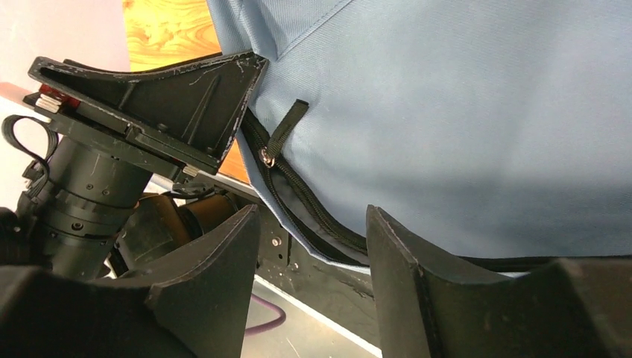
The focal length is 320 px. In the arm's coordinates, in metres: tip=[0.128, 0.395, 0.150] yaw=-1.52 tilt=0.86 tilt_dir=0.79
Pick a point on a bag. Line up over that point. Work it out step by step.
Bag: pixel (442, 108)
Where the gripper would land: (370, 181)
Offset right in the image ≈ 0.039 m
Offset up in the image ≈ 0.046 m
Image right, in the arm's axes = (cos(yaw), sin(yaw)) = (cos(-1.52), sin(-1.52)) = (0.051, -0.999)
Image up, in the arm's axes = (-sin(yaw), cos(yaw)) = (0.999, 0.051)
Move = offset right · image right + offset up · image up = 0.039 · (0.051, -0.999) + 0.046 · (0.999, 0.051) = (0.048, -0.037) m
Goal = tip + move = (0.128, 0.395) + (0.048, -0.037) = (0.176, 0.358) m
Distance to move = √(0.048² + (-0.037)²) = 0.061 m
Lined up to begin with (within 0.02 m)? 0.061 ≥ 0.02, so no
